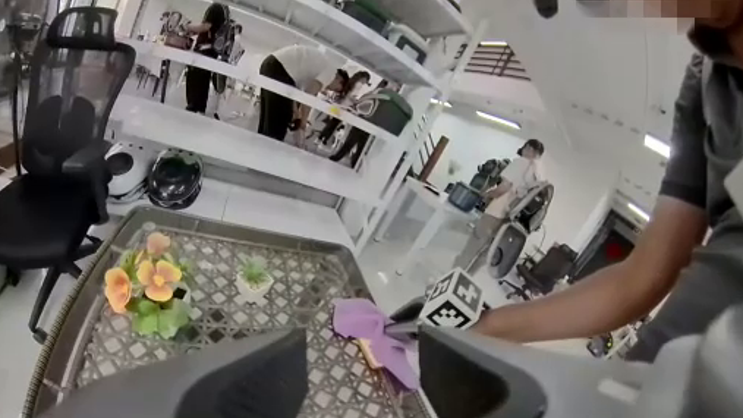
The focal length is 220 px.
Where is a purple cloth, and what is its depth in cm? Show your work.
Pixel: (356, 319)
Edges: (335, 301), (408, 361)
Size in pixels = √((408 - 335)² + (361 - 301)²) = 94 px
True size ≈ 20.7 cm
Depth = focal length · true size / size in pixels = 220 · 20.7 / 94 = 48.4 cm
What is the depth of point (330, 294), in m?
0.530
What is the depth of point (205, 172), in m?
1.520
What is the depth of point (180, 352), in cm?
25.8
